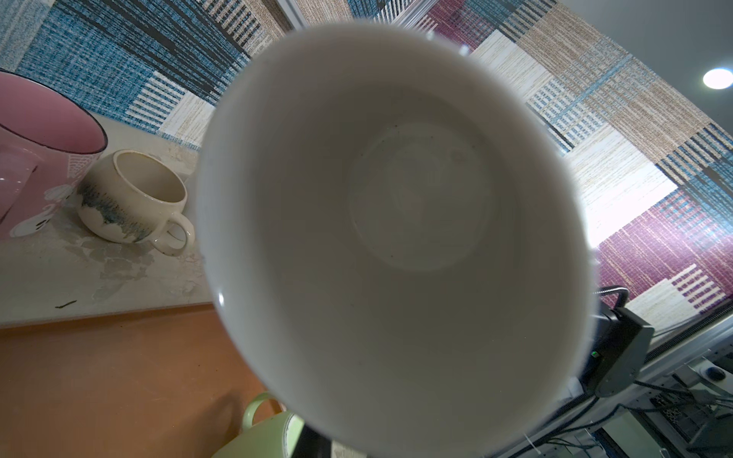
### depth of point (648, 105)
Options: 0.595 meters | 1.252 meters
0.595 meters

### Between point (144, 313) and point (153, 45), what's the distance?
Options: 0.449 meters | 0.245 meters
0.449 meters

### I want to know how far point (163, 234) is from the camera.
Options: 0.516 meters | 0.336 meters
0.336 meters

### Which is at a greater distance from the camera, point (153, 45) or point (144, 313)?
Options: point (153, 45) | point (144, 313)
point (153, 45)

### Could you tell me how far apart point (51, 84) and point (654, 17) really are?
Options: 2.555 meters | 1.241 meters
1.241 meters

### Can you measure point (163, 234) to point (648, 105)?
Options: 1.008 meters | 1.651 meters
1.008 meters

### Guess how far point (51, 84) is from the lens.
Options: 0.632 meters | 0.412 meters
0.412 meters

